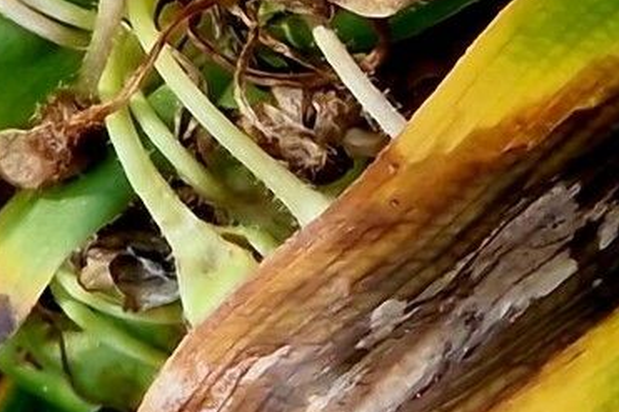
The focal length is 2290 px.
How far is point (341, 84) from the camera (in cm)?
15.5
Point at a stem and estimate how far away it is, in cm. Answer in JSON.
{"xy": [221, 122], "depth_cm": 14.9}
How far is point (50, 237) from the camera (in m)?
0.161
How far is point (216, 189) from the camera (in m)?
0.155
